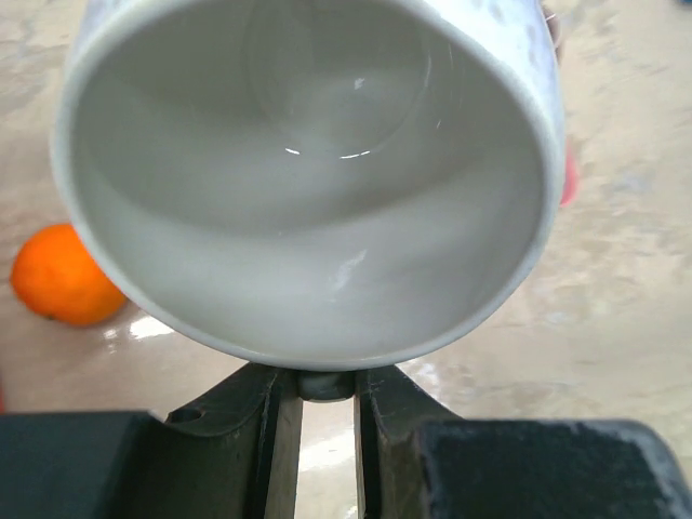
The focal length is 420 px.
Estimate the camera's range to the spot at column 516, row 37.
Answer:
About 6.4 cm from the camera.
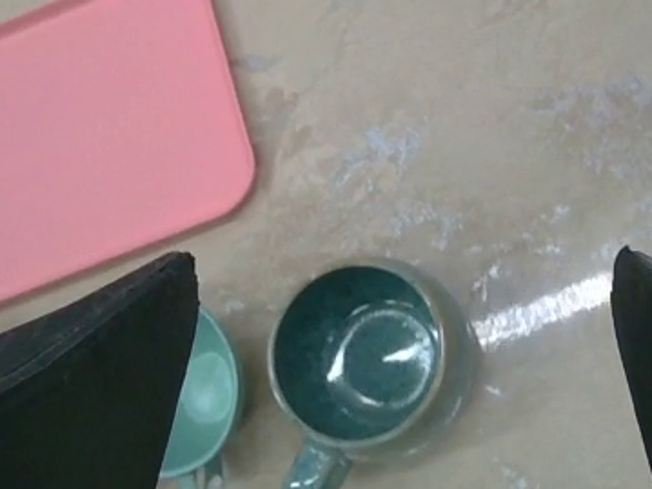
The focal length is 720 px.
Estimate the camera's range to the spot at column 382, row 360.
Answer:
About 40.9 cm from the camera.
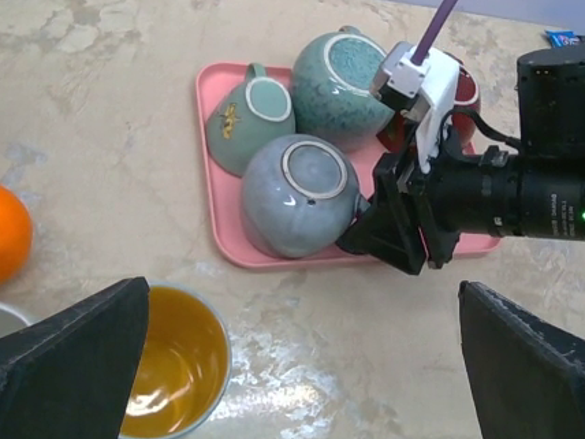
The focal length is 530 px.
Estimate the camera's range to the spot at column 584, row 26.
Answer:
About 80.8 cm from the camera.
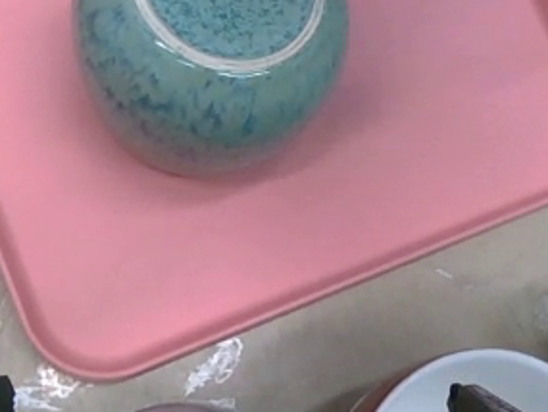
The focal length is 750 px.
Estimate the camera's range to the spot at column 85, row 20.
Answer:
About 27.2 cm from the camera.
